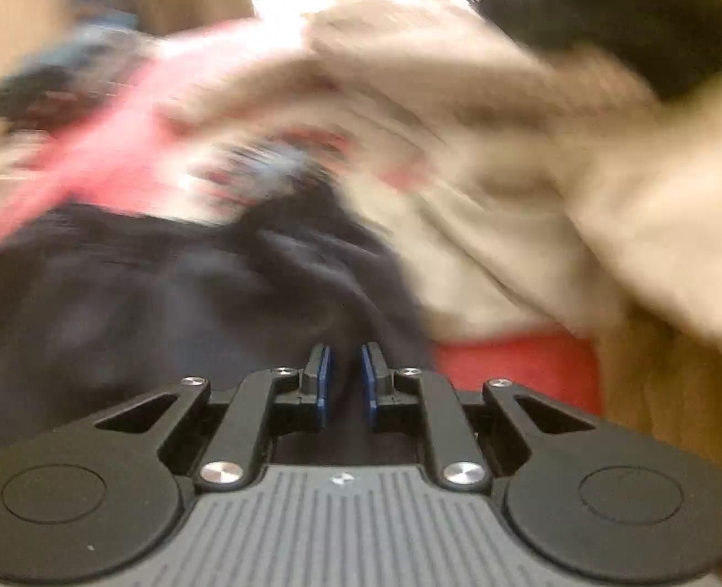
Query: Out of the surface at x=61, y=546 and the surface at x=64, y=140, which is closer in?
Result: the surface at x=61, y=546
Query: Next, the distance between the surface at x=466, y=319 and the surface at x=64, y=140. No need to be exact. Spell it out.
Result: twenty-one inches
Query: How far from the camera would you say the surface at x=466, y=319 is? No need to be exact. Spell it out.
Result: seven inches
Query: What's the 3D distance the surface at x=168, y=22 to the surface at x=415, y=346? No need to be exact. Spell it out.
Result: seventy-four inches
Query: How far off is the surface at x=168, y=22 from whoever took this picture? No need to be exact. Spell it out.
Result: fifty-three inches
